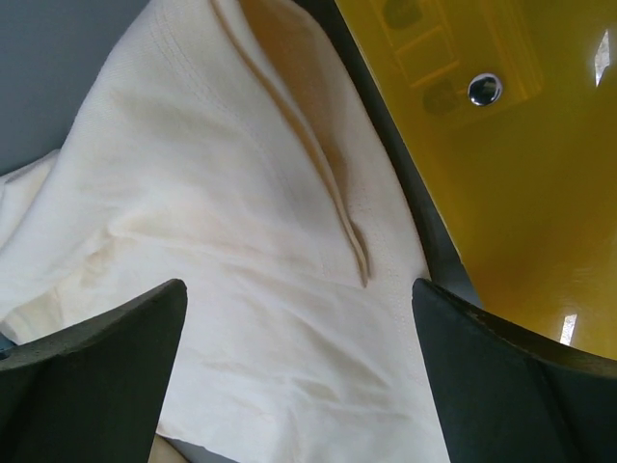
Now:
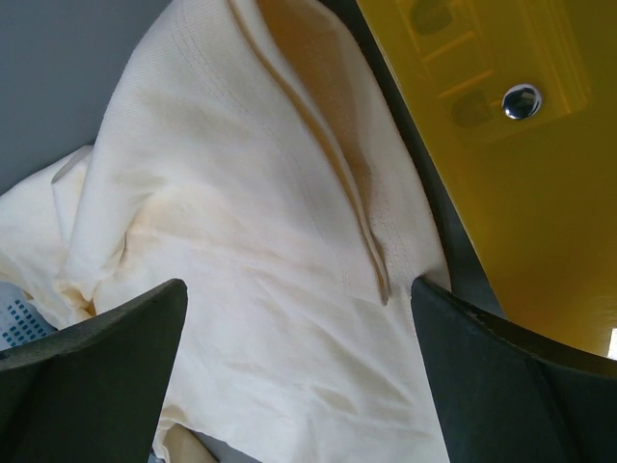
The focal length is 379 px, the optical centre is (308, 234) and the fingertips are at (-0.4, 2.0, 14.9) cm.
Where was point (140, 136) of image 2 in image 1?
[112, 138]
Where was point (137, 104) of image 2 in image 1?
[110, 105]
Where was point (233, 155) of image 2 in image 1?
[211, 153]
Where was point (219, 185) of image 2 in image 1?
[196, 184]
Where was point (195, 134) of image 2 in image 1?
[171, 134]
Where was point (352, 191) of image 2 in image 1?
[330, 181]
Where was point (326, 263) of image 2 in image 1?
[306, 252]
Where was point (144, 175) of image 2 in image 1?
[115, 177]
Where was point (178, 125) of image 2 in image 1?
[154, 126]
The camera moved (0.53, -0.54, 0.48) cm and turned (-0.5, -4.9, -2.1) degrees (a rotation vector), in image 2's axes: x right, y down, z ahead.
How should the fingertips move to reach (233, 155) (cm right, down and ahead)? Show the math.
Match in image 1: (211, 153)
Lens distortion: small
Corrected for the turn = (211, 153) rotated by (0.5, 4.9, 2.1) degrees = (248, 148)
Disparity in x = 248 - 233 = 15 px
Pixels from centre = 248 - 308 = -60 px
Depth = (focal length × move right - pixels from centre × move ahead) / disparity = (379 × 0.53 - (-60) × 0.48) / 15 = (200.87 - (-28.8)) / 15 = 229.67 / 15 = 15.3 cm
Right of the camera = (x - centre x) × depth / focal length = (233 - 308) × 15.3 / 379 = -3.0 cm
Down from the camera = (y - centre y) × depth / focal length = (155 - 234) × 15.3 / 379 = -3.2 cm
Offset = (right, down, depth) - fingertips = (-3.0, -3.2, 15.3) - (-0.4, 2.0, 14.9) = (-2.6, -5.2, 0.4) cm
Between the fingers? no
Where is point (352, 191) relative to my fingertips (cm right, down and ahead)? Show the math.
Match in image 1: (330, 181)
Lens distortion: small
Corrected for the turn = (330, 181) rotated by (0.5, 4.9, 2.1) degrees = (365, 179)
Disparity in x = 365 - 352 = 13 px
Pixels from centre = 365 - 308 = 57 px
Depth = (focal length × move right - pixels from centre × move ahead) / disparity = (379 × 0.53 - 57 × 0.48) / 13 = (200.87 - 27.36) / 13 = 173.51 / 13 = 13.3 cm
Right of the camera = (x - centre x) × depth / focal length = (352 - 308) × 13.3 / 379 = 1.5 cm
Down from the camera = (y - centre y) × depth / focal length = (191 - 234) × 13.3 / 379 = -1.5 cm
Offset = (right, down, depth) - fingertips = (1.5, -1.5, 13.3) - (-0.4, 2.0, 14.9) = (1.9, -3.5, -1.6) cm
Between the fingers? no
